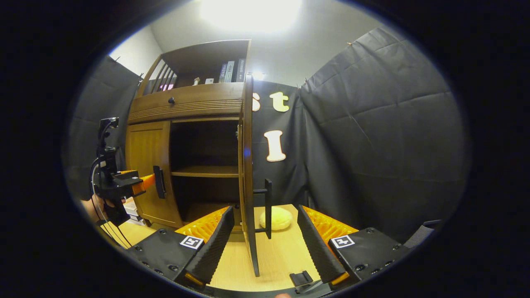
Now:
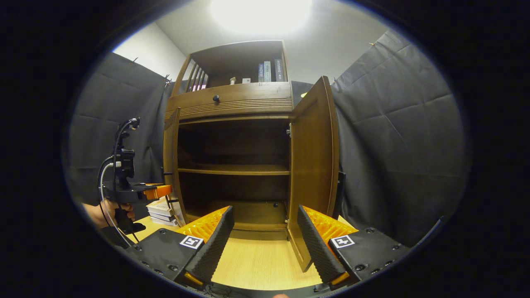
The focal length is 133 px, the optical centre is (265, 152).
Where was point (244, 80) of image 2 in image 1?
[207, 80]
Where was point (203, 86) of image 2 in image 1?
[171, 86]
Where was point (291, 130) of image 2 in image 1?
[238, 132]
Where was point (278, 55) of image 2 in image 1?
[243, 55]
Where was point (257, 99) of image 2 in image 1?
[212, 100]
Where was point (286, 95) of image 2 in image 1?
[238, 96]
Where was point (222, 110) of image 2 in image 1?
[178, 112]
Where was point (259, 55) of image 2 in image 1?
[225, 55]
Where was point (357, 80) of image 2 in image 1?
[327, 81]
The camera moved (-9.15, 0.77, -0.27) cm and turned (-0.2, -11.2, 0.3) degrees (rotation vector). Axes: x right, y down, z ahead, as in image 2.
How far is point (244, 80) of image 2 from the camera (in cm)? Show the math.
Same point in image 1: (207, 80)
Lens distortion: too large to triangulate
Depth ≈ 71.8 cm
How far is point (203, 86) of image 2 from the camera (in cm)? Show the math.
Same point in image 1: (171, 86)
Lens distortion: too large to triangulate
Depth ≈ 81.8 cm
